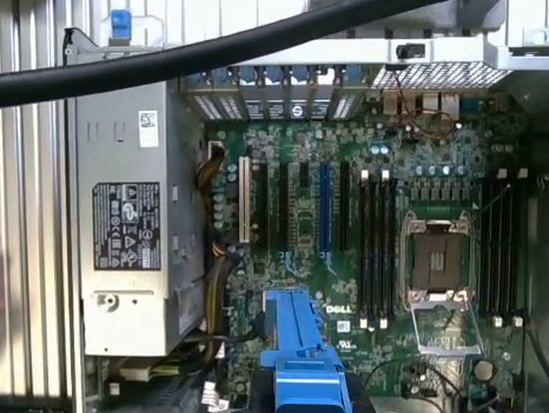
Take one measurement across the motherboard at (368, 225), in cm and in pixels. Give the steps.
Actual size ≈ 30.0 cm
Edges: (366, 106), (372, 394)
Size in the image = sqrt((372 - 366)^2 + (394 - 106)^2) = 288 px
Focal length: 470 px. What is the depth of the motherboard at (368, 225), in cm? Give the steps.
Distance from the camera = focal length * actual size / size in the image = 470 * 30.0 / 288 = 49.0 cm
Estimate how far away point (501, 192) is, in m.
0.469
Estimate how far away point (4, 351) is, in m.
0.528
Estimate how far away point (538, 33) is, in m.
0.331
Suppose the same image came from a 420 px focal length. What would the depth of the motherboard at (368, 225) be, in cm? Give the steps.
Distance from the camera = focal length * actual size / size in the image = 420 * 30.0 / 288 = 43.8 cm
